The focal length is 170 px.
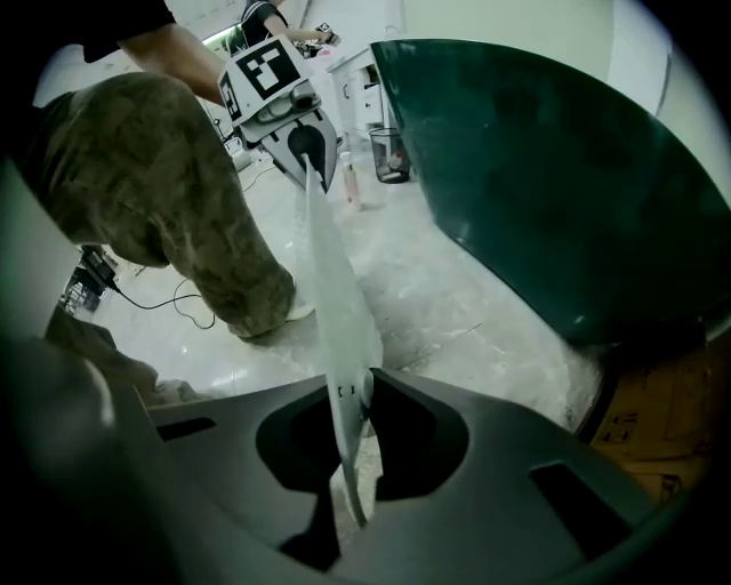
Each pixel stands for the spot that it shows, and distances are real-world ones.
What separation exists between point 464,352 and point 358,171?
1207 mm

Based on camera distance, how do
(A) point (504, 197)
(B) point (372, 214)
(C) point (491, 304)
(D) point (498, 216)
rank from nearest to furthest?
(A) point (504, 197) < (D) point (498, 216) < (C) point (491, 304) < (B) point (372, 214)

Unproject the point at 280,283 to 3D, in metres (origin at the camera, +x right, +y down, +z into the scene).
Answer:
(-0.256, 0.001, 0.483)

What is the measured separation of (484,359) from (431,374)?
153mm

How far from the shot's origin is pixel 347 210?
80.1 centimetres

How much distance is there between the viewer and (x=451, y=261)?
56.2 centimetres

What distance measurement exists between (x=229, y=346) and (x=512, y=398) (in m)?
0.865

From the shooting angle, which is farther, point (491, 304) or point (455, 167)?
point (491, 304)

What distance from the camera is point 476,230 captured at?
1.566ft

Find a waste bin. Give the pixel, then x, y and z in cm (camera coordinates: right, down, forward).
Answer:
[391,155], at (13.9, -71.4, 83.4)

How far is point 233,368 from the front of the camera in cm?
44.2

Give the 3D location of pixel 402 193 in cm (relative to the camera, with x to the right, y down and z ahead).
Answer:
(19.0, -47.2, 83.6)

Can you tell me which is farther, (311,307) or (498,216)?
(311,307)

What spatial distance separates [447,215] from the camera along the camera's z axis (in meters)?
0.564

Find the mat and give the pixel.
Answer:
[337, 303]

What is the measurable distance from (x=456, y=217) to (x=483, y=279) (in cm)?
22.7

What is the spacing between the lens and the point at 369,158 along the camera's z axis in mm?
1212

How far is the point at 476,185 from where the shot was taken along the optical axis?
380 millimetres

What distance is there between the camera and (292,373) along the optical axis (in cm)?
42.8
